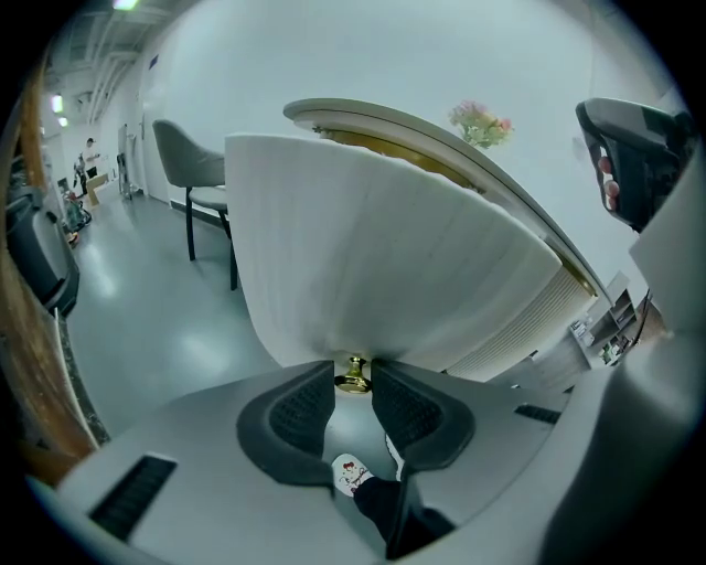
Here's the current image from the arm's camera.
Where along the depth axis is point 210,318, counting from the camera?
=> 26.0 inches
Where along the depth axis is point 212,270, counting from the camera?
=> 34.1 inches
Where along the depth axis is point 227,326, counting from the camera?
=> 26.2 inches
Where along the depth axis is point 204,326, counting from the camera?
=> 24.6 inches
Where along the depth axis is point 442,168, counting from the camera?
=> 8.4 inches
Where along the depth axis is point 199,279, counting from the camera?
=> 31.2 inches
